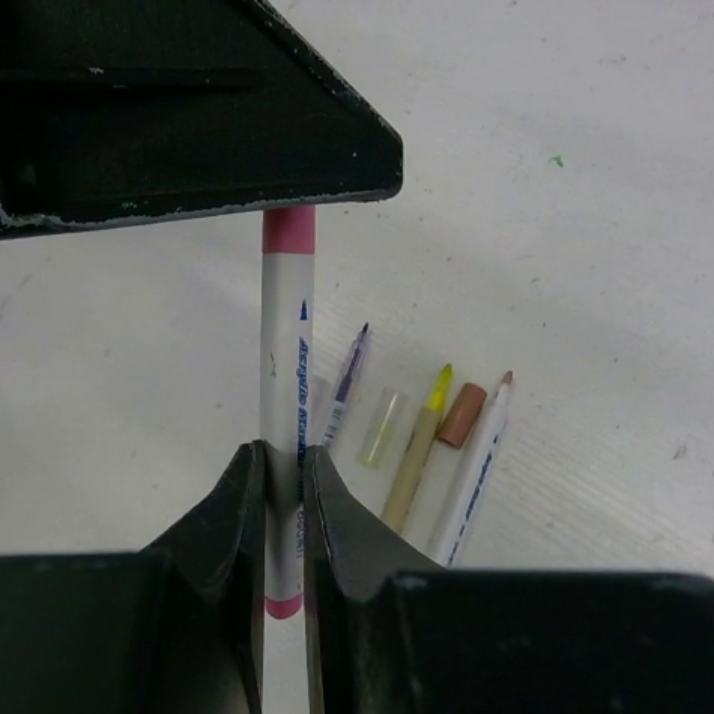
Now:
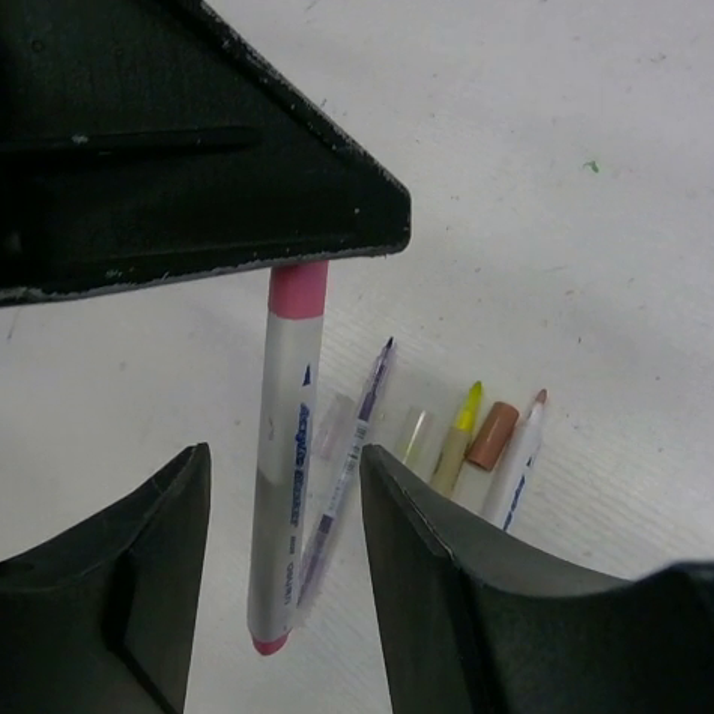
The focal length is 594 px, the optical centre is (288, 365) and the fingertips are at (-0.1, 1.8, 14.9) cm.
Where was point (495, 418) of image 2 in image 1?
[464, 398]
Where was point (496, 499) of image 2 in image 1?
[464, 475]
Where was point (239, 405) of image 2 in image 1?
[221, 387]
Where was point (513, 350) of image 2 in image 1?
[481, 335]
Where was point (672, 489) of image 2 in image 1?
[628, 463]
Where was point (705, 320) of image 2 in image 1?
[660, 306]
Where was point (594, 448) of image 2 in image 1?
[556, 426]
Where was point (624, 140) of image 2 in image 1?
[587, 137]
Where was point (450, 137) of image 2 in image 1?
[423, 133]
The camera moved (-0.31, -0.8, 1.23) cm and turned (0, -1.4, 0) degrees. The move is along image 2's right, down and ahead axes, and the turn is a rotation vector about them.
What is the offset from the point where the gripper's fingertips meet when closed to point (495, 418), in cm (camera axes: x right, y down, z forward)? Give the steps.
Match in image 1: (464, 398)
Lens distortion: small
With the camera's turn undone = (464, 398) rotated by (0, 1.4, 0) degrees = (480, 398)
Disparity in y = 398 - 418 = -20 px
Pixels from centre = 398 - 365 = 33 px
Depth = (focal length × move down - pixels from centre × move ahead) / disparity = (594 × (-0.8) - 33 × 1.23) / (-20) = (-475.2 - 40.59) / (-20) = -515.79 / (-20) = 25.8 cm
Right of the camera = (x - centre x) × depth / focal length = (495 - 288) × 25.8 / 594 = 9.0 cm
Down from the camera = (y - centre y) × depth / focal length = (418 - 365) × 25.8 / 594 = 2.3 cm
From the fingertips = (right, down, depth) - fingertips = (9.0, 2.3, 25.8) - (-0.1, 1.8, 14.9) = (9.1, 0.5, 10.9) cm
Would closing now pinch that exact spot? no
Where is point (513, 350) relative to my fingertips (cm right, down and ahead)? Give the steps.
Match in image 1: (481, 335)
Lens distortion: small
With the camera's turn undone = (481, 335) rotated by (0, 1.4, 0) degrees = (497, 335)
Disparity in x = 497 - 513 = -16 px
Pixels from centre = 497 - 288 = 209 px
Depth = (focal length × move right - pixels from centre × move ahead) / disparity = (594 × (-0.31) - 209 × 1.23) / (-16) = (-184.14 - 257.07) / (-16) = -441.21 / (-16) = 27.6 cm
Right of the camera = (x - centre x) × depth / focal length = (513 - 288) × 27.6 / 594 = 10.5 cm
Down from the camera = (y - centre y) × depth / focal length = (350 - 365) × 27.6 / 594 = -0.7 cm
From the fingertips = (right, down, depth) - fingertips = (10.5, -0.7, 27.6) - (-0.1, 1.8, 14.9) = (10.6, -2.5, 12.7) cm
Would closing now pinch that exact spot? no
